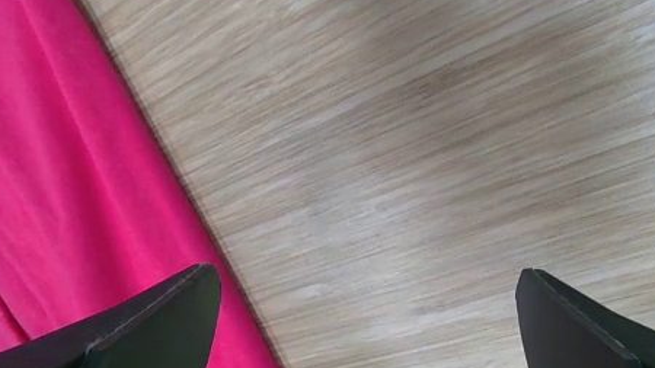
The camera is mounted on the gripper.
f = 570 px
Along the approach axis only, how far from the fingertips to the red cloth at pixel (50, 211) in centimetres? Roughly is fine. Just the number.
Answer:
7
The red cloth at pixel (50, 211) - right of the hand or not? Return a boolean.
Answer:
False
